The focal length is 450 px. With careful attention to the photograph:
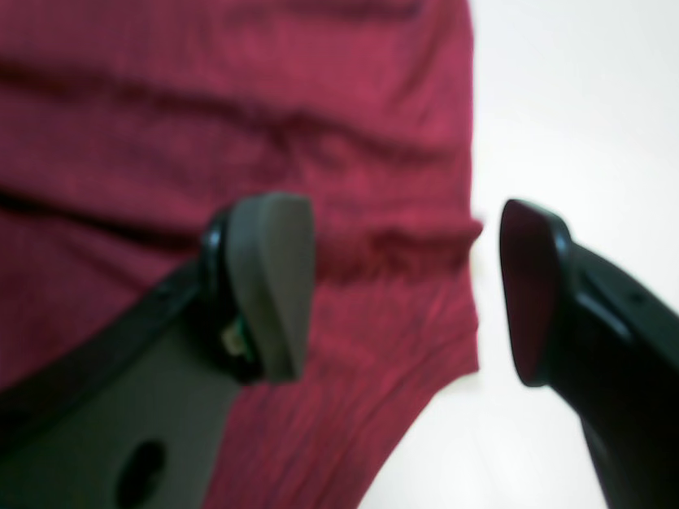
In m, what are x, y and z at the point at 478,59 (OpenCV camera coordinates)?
(0.073, -0.101, 0.226)

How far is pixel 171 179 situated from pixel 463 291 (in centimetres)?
13.5

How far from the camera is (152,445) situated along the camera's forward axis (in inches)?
2.88

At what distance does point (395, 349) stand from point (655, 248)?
0.156m

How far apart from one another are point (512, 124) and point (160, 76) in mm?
166

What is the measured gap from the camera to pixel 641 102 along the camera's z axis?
236mm

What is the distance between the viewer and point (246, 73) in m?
0.210

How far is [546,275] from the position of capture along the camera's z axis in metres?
0.080

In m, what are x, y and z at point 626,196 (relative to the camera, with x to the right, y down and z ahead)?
(0.156, -0.032, 0.223)

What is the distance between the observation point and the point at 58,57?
0.669 ft

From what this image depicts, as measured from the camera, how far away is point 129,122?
202mm

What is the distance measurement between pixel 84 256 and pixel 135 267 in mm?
19

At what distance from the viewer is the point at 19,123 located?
0.651 ft

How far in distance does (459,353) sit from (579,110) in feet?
0.491

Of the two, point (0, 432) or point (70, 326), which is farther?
point (70, 326)

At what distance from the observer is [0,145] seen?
0.196 meters

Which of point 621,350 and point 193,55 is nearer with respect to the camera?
point 621,350

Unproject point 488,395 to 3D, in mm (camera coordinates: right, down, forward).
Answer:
(68, 65, 195)

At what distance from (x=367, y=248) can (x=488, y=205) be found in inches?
2.54

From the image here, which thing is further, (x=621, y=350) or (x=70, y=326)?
(x=70, y=326)

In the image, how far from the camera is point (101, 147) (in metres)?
0.200
